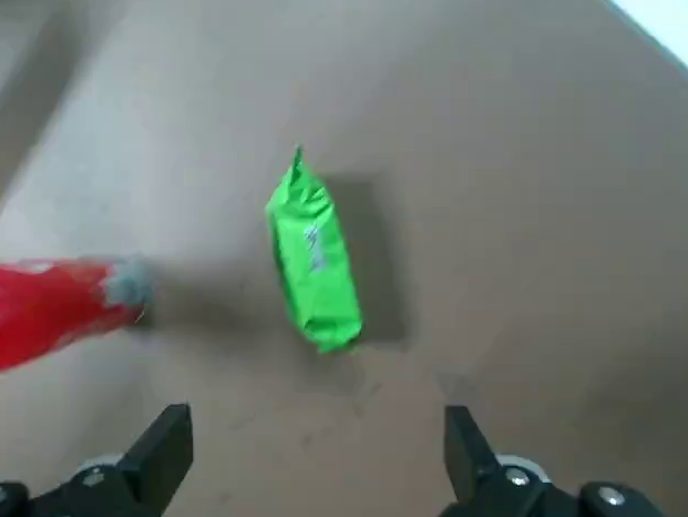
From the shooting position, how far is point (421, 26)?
28.9 cm

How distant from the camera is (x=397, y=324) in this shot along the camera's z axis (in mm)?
298

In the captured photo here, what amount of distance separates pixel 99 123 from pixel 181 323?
0.496 feet

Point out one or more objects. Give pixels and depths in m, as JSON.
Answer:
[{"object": "snack", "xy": [312, 259], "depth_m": 0.246}]

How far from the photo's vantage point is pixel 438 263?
0.29 metres

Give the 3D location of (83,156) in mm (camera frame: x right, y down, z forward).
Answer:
(-183, -71, 300)

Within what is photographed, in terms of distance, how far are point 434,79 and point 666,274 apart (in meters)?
0.21

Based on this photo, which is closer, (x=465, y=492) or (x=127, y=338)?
(x=465, y=492)

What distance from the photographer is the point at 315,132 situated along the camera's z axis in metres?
0.29

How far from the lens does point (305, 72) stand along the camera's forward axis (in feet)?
0.96

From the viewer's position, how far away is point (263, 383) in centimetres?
30.3

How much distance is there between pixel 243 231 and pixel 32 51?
0.19m

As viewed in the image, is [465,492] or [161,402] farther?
[161,402]

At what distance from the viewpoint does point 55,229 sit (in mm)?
303

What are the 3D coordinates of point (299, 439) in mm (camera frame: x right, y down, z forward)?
(-32, 129, 304)

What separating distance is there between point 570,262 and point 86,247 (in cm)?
33.8

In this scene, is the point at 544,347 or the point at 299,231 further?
the point at 544,347

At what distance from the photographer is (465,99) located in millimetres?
290
